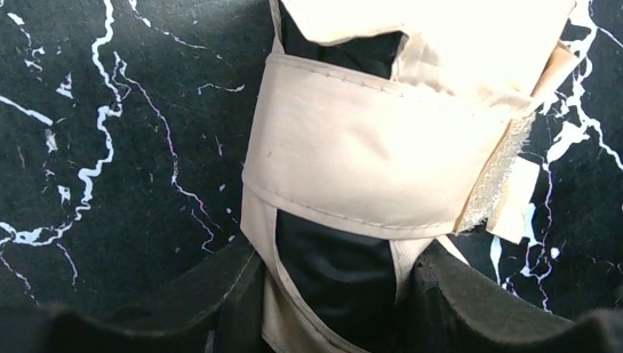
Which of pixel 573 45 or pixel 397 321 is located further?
pixel 573 45

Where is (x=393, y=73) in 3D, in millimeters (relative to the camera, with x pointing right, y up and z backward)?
(15, 19, -89)

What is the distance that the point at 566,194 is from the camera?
0.18 meters

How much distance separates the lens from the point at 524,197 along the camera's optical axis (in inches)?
6.89

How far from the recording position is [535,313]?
75mm

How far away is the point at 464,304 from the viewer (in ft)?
0.26

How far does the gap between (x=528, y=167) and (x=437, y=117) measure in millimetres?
98

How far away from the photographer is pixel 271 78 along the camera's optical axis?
9.5 centimetres

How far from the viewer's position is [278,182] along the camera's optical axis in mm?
98

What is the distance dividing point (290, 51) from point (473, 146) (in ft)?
0.13

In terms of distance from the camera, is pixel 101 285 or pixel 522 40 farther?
pixel 101 285

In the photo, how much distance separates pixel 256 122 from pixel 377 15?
32 mm

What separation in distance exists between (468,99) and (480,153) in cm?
1.2

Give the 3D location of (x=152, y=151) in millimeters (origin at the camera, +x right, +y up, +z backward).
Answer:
(-45, 7, -145)

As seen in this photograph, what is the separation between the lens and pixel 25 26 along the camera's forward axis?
0.426ft

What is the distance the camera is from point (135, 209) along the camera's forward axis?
0.485ft

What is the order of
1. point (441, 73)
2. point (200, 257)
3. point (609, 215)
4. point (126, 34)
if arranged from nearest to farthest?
point (441, 73) < point (126, 34) < point (200, 257) < point (609, 215)

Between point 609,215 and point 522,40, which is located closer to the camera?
point 522,40

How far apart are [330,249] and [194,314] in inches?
1.26

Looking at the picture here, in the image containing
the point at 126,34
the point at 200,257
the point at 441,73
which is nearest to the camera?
the point at 441,73

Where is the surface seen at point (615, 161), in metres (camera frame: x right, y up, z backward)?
(0.117, 0.006, -0.182)

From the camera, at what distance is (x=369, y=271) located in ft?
0.33

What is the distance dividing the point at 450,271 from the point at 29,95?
11.6 cm
